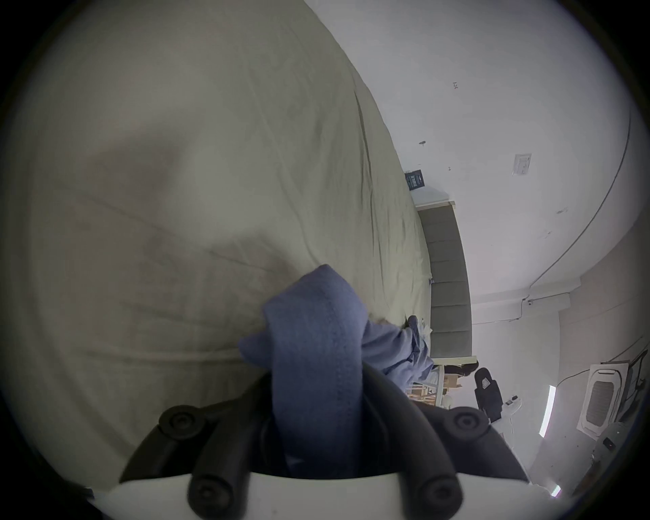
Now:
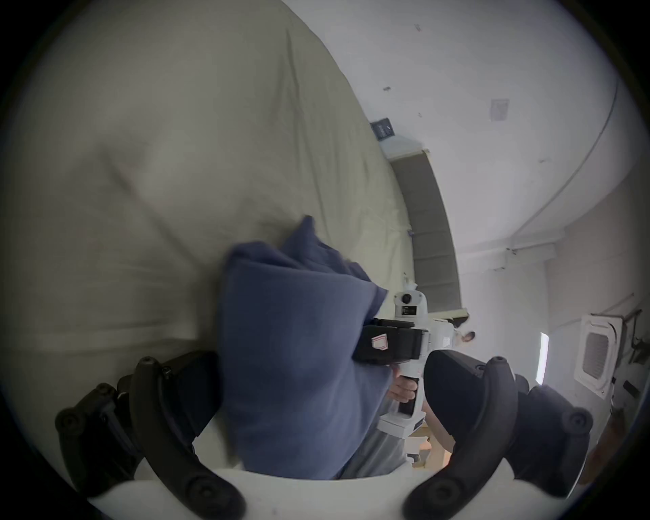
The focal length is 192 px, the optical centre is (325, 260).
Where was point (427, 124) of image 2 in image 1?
[455, 179]
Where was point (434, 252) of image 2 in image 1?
[450, 300]
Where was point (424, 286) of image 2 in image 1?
[437, 333]
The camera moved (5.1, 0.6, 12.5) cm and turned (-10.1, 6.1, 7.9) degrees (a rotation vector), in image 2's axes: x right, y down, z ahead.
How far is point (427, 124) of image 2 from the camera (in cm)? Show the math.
Match in image 1: (455, 179)
Lens distortion: too large to triangulate
Depth by eye ≈ 98.9 cm
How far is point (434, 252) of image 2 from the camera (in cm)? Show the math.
Match in image 1: (450, 300)
Lens distortion: too large to triangulate
Depth by eye ≈ 103.3 cm
